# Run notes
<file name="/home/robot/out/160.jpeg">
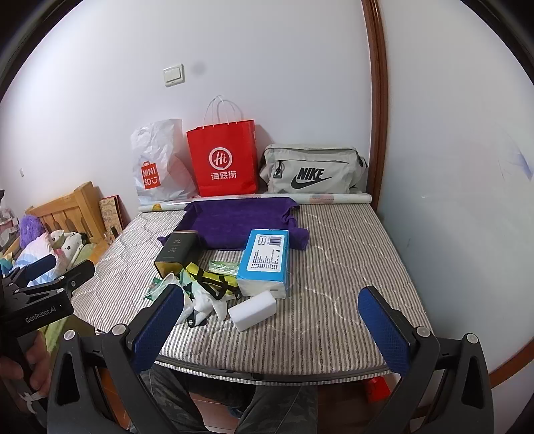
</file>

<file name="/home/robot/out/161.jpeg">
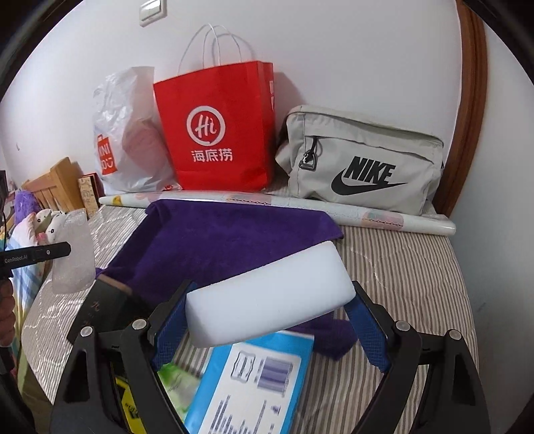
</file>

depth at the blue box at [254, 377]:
14 cm
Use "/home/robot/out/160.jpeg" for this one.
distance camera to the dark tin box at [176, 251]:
43 cm
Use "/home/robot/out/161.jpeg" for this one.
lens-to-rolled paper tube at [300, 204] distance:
35 cm
